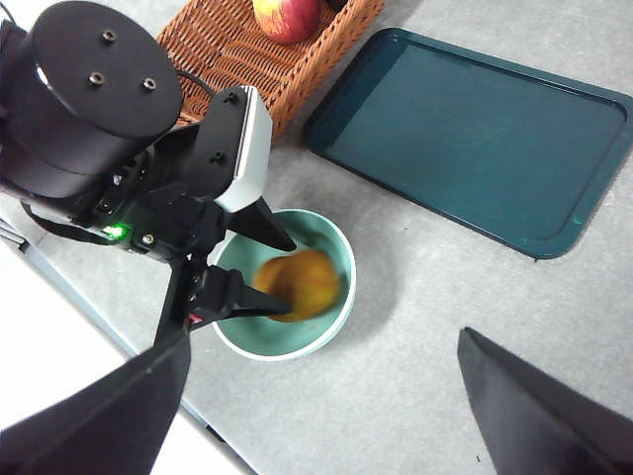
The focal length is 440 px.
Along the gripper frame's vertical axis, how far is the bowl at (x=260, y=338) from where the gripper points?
down: 12.9 cm
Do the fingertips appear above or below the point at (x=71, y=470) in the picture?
above
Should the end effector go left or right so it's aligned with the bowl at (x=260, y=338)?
left
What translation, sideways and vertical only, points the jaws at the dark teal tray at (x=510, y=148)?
right: 15.9 cm and up: 0.3 cm
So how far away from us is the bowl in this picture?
34.9 cm
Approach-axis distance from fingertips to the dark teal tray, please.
28.0 cm
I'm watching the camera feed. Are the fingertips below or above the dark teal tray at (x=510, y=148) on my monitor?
below
